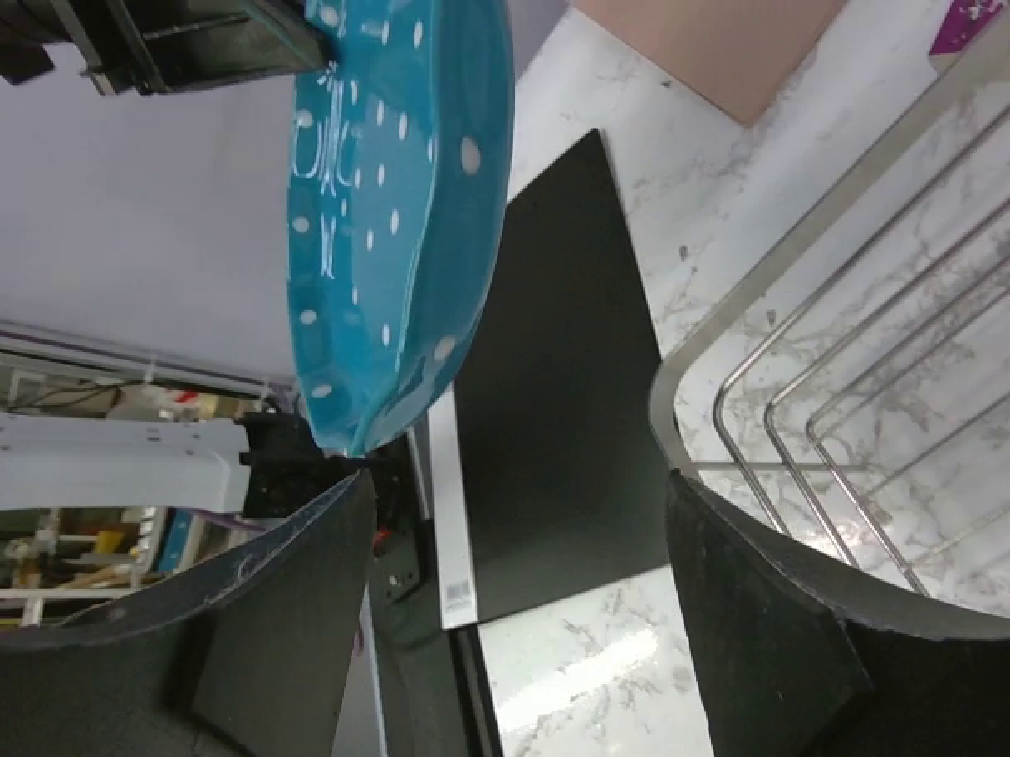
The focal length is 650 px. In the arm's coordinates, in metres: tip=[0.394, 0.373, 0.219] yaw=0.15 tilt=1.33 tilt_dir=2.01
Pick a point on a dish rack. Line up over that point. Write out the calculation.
Dish rack: pixel (887, 407)
Spot straight below the gripper: (880, 548)
Offset right in the image ≈ 0.014 m
Offset up in the image ≈ 0.060 m
Image right, in the arm's axes = (cos(yaw), sin(yaw)) = (cos(0.15), sin(0.15)) = (0.989, 0.149)
Image up, in the arm's axes = (-sin(yaw), cos(yaw)) = (-0.149, 0.989)
Move = offset right × image right + offset up × image up = 0.014 × (0.989, 0.149) + 0.060 × (-0.149, 0.989) = (0.005, 0.061) m
Target = tip + move = (0.394, 0.373) + (0.005, 0.061) = (0.399, 0.434) m
Length of the move = √(0.005² + 0.061²) = 0.061 m
Lined up to begin with (within 0.02 m)? 0.061 ≥ 0.02, so no
